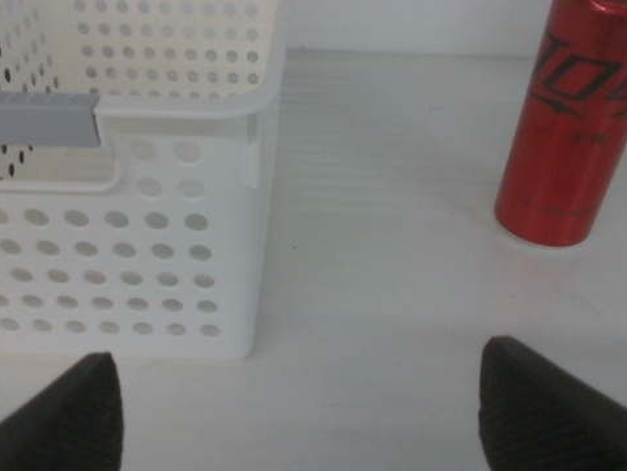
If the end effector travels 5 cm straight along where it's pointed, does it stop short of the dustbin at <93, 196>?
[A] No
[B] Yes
[B] Yes
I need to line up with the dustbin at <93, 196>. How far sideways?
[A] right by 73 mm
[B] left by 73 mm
[B] left by 73 mm
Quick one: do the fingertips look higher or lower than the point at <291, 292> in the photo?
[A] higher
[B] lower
[B] lower
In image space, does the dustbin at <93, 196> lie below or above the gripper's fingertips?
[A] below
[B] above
[B] above
